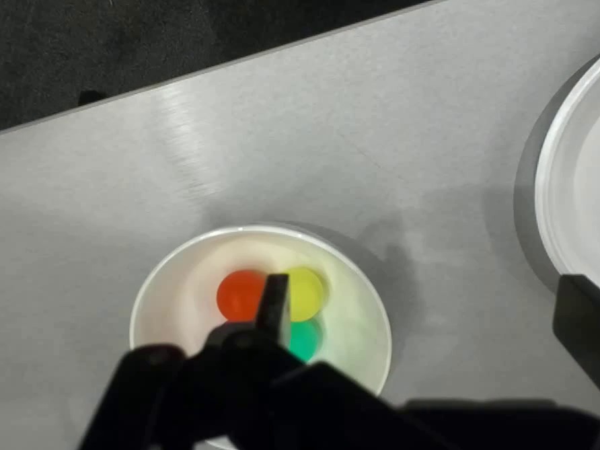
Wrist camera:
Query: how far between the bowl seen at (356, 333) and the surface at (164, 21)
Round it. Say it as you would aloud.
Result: Ninety centimetres
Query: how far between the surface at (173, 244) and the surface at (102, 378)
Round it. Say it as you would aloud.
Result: Fifteen centimetres
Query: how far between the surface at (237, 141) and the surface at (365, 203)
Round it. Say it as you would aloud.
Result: Eleven centimetres
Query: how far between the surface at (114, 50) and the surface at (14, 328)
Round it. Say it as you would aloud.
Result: Eighty-one centimetres
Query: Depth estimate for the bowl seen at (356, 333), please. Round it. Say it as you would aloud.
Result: Thirty-eight centimetres
